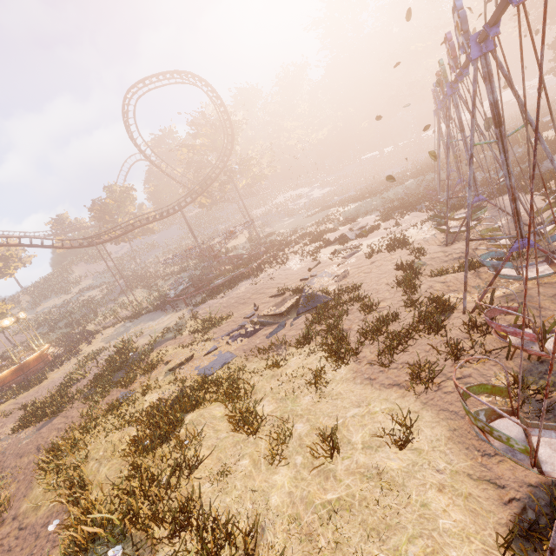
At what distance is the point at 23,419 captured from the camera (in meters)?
14.2

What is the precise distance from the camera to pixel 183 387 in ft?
31.9

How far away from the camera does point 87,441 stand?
8.80 metres

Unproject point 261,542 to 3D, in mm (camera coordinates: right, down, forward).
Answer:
(-264, 4345, 4566)

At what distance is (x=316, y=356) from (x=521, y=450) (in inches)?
220

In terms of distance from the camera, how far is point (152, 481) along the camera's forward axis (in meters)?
6.08

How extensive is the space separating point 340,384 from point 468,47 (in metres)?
8.84

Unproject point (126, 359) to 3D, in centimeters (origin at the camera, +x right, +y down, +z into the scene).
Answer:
(-854, 457, 1566)

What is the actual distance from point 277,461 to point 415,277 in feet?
26.6

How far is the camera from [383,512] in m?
4.21

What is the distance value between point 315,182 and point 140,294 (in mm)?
51854

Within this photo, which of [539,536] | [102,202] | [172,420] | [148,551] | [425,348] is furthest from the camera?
[102,202]

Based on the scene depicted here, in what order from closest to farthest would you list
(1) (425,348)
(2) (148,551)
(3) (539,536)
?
(3) (539,536) → (2) (148,551) → (1) (425,348)

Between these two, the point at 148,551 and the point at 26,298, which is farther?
the point at 26,298

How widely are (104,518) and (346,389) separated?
566cm

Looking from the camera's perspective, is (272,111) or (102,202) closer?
(102,202)

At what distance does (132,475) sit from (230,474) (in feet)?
7.33

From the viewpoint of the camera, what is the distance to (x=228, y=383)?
9.32 metres

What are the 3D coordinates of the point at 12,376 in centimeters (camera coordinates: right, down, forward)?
(-2181, 810, 2284)

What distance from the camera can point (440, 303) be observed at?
8781 mm

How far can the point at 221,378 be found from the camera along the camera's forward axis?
939cm

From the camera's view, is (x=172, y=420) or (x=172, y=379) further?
(x=172, y=379)

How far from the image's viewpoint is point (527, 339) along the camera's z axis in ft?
17.6
